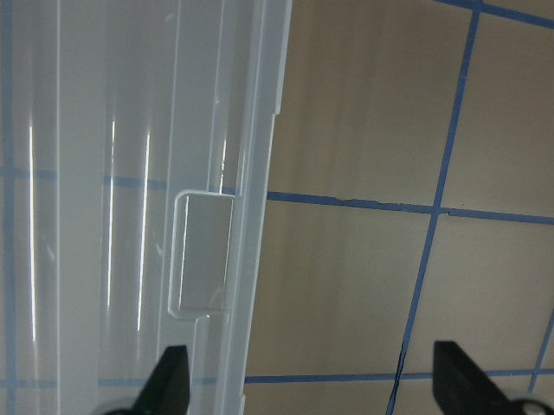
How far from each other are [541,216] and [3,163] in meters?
0.64

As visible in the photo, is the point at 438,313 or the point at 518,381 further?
the point at 518,381

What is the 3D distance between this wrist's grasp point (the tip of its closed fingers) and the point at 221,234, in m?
0.31

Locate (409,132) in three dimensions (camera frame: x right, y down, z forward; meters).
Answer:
(0.153, -0.088, 0.472)

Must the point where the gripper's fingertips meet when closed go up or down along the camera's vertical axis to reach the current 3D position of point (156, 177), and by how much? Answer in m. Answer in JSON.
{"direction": "up", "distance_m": 0.089}

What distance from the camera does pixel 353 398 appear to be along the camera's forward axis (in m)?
0.55

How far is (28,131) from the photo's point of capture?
38.8 cm

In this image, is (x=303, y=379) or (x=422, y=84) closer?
(x=422, y=84)

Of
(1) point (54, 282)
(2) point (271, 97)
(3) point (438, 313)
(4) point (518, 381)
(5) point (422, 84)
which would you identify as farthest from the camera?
(4) point (518, 381)

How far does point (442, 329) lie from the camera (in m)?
0.56

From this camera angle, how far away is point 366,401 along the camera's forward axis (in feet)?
1.83

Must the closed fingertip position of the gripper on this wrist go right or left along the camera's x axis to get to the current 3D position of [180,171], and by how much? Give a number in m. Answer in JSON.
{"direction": "left", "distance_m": 0.116}

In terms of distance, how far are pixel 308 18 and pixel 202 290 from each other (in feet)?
1.05

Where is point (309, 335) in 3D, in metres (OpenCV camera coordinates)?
(0.039, 0.164, 0.513)

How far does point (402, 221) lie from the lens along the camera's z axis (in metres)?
0.50

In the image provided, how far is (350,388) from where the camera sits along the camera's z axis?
0.55 metres

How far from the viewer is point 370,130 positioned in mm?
462

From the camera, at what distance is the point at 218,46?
15.96 inches

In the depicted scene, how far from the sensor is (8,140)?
0.39 metres

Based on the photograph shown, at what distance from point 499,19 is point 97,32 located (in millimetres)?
436

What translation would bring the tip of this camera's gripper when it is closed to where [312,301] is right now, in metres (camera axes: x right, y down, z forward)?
(0.031, 0.059, 0.341)

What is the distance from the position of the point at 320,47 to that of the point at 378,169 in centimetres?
15.3

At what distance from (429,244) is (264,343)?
245 mm

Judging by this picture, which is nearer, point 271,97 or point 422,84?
point 271,97

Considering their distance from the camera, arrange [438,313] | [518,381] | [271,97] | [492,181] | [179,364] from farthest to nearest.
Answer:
[518,381] → [438,313] → [492,181] → [271,97] → [179,364]

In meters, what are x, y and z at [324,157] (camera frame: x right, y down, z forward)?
(0.052, -0.057, 0.458)

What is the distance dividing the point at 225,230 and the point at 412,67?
0.916ft
